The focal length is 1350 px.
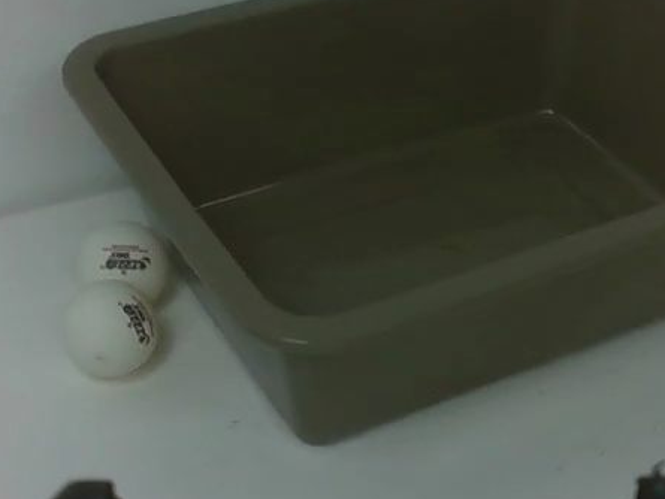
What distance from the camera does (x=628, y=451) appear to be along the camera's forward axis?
55.1 centimetres

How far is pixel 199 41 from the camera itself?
62.3 centimetres

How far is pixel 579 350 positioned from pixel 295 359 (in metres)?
0.174

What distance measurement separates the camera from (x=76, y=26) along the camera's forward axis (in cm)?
61.9

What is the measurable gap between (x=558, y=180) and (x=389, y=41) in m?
0.117

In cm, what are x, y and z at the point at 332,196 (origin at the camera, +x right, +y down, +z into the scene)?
(0.0, -2.7, 67.3)

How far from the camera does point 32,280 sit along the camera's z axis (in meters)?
0.618

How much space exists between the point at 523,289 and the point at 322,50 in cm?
20.8

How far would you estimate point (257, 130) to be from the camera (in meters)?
0.657

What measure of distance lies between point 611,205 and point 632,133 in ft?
0.122

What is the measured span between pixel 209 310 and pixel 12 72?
0.145m

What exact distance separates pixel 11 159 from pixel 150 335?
143 millimetres

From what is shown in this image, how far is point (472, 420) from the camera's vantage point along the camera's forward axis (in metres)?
0.560

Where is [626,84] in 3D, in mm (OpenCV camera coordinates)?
(147, -83, 672)

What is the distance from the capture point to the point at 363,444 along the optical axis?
54.6 centimetres

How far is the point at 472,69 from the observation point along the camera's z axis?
684mm

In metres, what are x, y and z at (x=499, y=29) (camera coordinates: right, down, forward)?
(0.085, -0.111, 0.679)

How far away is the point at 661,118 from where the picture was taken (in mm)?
653
